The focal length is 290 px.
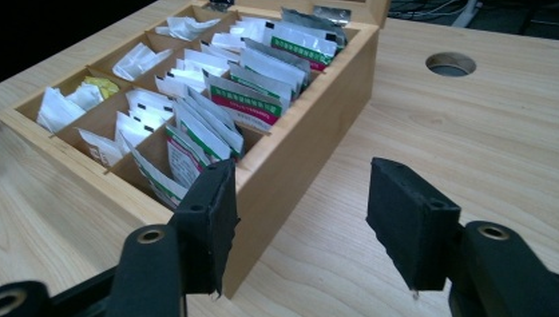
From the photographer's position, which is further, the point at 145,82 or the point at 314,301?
the point at 145,82

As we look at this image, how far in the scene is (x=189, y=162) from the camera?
0.586ft

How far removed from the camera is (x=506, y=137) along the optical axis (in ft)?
0.798

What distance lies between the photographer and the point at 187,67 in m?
0.247

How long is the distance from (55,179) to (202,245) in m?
0.287

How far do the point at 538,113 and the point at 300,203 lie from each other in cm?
22.8

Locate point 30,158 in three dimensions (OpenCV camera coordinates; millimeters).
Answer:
(-265, 0, 305)

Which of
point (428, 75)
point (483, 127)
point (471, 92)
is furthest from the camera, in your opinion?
point (428, 75)

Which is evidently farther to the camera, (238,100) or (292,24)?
(292,24)

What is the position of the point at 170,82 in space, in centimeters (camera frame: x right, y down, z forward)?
(-8.5, -6.0, 22.6)

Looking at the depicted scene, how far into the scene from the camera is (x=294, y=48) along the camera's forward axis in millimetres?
225

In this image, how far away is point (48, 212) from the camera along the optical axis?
0.253 metres

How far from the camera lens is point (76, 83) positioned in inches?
10.24

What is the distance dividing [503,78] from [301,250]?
0.271 metres

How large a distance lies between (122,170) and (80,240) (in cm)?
10.1

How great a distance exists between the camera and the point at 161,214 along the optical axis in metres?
0.146

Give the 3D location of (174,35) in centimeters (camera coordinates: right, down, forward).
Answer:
(-10.8, -12.7, 29.8)

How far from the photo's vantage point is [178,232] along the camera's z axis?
7.1cm

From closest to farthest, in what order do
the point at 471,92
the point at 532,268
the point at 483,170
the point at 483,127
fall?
the point at 532,268 → the point at 483,170 → the point at 483,127 → the point at 471,92

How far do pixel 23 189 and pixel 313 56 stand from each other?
0.298 meters

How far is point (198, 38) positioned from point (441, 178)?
0.246 m

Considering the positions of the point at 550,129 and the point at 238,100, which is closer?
the point at 238,100

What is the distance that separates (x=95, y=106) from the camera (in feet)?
0.720
